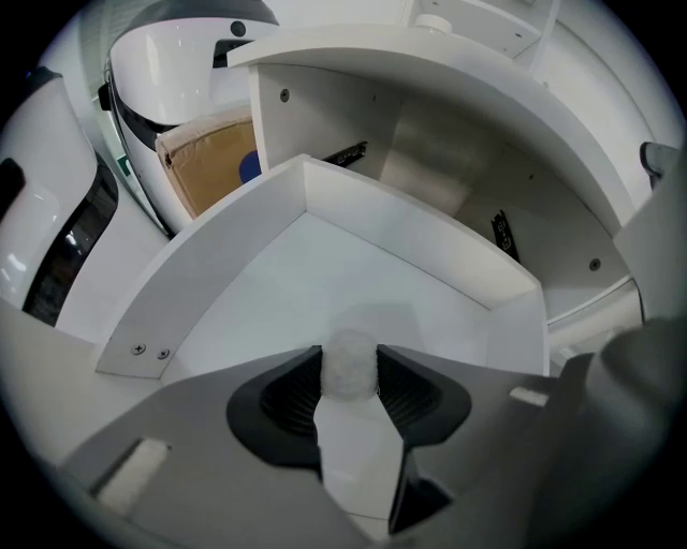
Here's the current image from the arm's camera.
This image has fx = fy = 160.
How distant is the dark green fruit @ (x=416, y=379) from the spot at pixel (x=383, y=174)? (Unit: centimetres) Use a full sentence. I don't see the dark green fruit anywhere in the frame.
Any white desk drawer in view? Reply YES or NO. YES
